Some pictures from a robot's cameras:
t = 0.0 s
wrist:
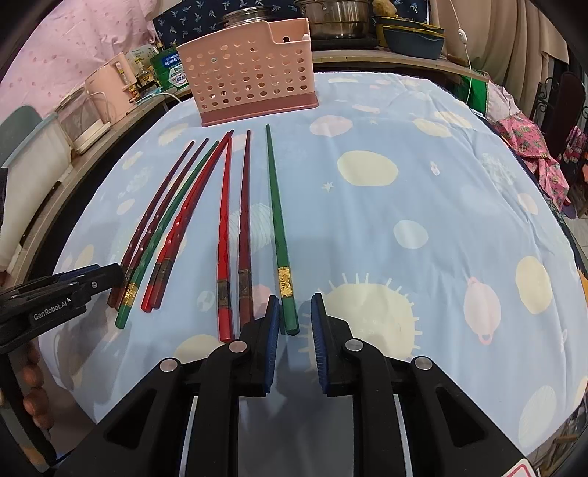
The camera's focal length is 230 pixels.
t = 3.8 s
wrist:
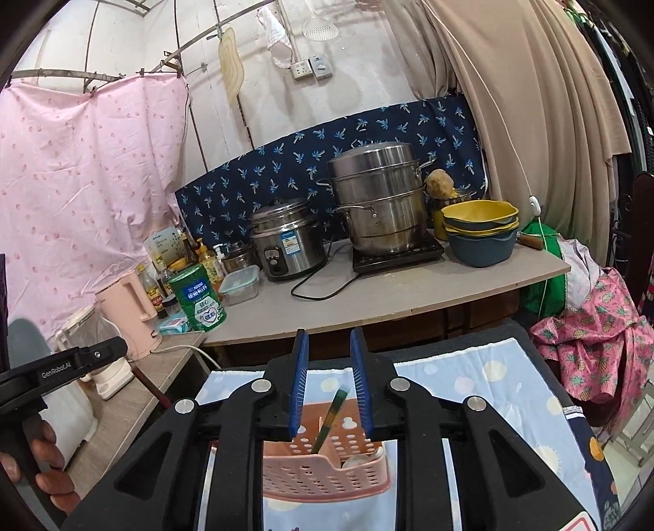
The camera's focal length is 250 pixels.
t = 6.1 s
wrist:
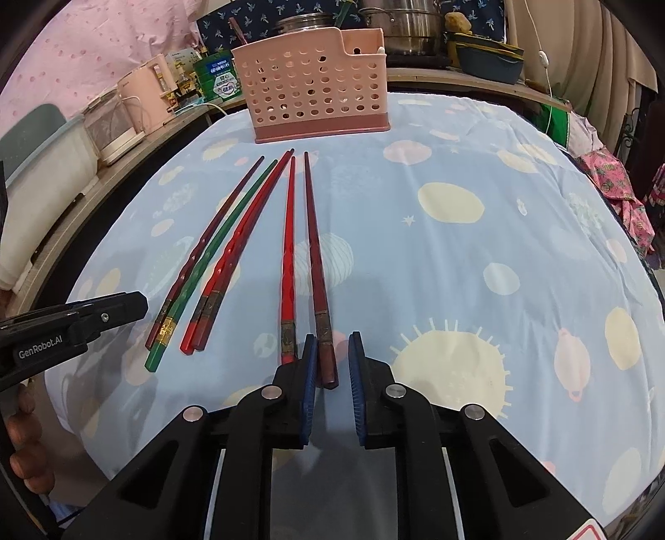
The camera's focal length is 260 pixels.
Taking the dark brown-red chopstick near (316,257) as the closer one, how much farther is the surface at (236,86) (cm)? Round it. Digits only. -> 45
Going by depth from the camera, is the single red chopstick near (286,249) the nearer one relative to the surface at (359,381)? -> No
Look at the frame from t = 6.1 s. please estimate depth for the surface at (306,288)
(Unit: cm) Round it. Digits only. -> 15
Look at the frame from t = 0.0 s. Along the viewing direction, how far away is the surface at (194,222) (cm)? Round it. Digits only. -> 18
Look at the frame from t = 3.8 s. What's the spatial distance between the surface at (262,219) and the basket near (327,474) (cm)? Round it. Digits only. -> 77
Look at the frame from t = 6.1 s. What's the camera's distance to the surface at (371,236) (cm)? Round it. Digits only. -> 17
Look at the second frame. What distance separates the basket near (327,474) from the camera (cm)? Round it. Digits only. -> 19
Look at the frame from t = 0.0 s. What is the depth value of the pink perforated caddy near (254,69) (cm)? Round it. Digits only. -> 23
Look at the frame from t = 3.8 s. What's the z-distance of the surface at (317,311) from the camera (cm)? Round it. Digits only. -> 65
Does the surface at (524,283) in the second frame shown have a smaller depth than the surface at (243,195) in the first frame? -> No
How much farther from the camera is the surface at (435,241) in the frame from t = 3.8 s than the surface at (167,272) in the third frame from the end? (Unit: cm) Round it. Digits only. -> 59
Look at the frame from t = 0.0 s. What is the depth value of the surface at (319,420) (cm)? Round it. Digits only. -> 9
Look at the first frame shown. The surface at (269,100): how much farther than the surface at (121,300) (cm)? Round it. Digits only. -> 13
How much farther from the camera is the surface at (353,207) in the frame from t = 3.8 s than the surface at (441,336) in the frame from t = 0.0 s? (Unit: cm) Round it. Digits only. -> 60
